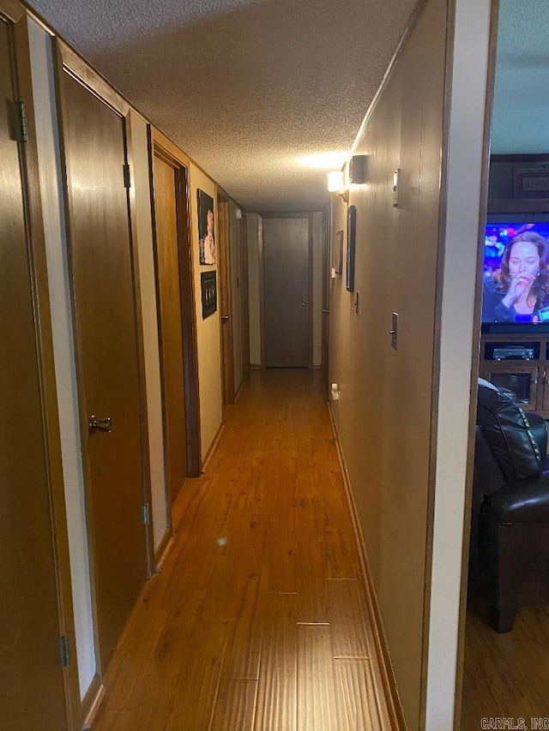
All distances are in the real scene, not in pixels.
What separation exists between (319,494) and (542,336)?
9.25 ft

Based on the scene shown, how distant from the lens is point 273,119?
246 centimetres

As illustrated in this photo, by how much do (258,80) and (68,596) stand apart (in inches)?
72.1

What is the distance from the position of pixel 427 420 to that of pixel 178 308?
2301 mm

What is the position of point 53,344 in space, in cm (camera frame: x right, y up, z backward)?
(-64, 6, -157)

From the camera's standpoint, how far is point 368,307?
8.23ft

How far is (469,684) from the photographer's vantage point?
74.2 inches

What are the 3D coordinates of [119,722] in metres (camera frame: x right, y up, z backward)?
(-0.50, -1.16, -1.76)

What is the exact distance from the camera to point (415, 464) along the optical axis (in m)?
1.54

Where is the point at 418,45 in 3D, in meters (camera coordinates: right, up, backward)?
(0.39, 0.86, -1.47)

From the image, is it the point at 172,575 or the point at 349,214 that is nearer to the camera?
the point at 172,575

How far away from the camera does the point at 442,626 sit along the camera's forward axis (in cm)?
143

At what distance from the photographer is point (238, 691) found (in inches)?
74.4

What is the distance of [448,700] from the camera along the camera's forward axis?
146cm

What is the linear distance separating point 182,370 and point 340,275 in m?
1.37

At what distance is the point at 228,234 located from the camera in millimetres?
5266

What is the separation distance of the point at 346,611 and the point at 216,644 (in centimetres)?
57

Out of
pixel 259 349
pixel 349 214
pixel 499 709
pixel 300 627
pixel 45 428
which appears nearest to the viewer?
pixel 45 428

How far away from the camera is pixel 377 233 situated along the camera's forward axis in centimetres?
224

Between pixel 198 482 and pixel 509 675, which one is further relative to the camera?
pixel 198 482

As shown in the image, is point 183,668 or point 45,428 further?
point 183,668

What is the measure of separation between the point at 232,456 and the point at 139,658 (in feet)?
7.02

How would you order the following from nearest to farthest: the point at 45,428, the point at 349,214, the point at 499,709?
the point at 45,428 → the point at 499,709 → the point at 349,214
